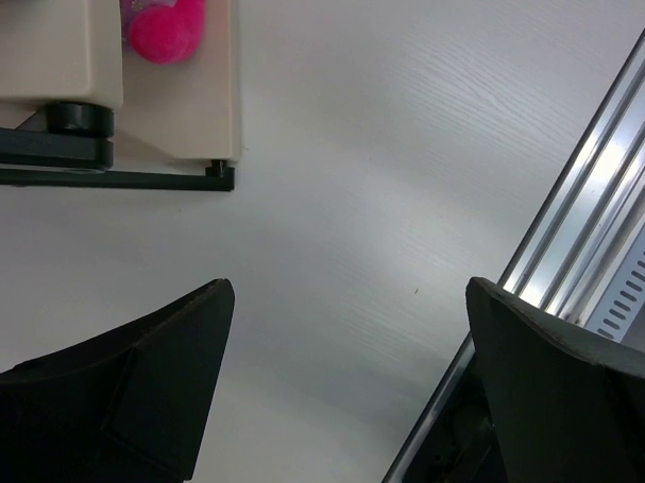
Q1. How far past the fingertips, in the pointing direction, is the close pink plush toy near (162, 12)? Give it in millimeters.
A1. 236 millimeters

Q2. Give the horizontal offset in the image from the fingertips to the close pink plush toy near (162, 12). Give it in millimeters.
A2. 137 millimeters to the left

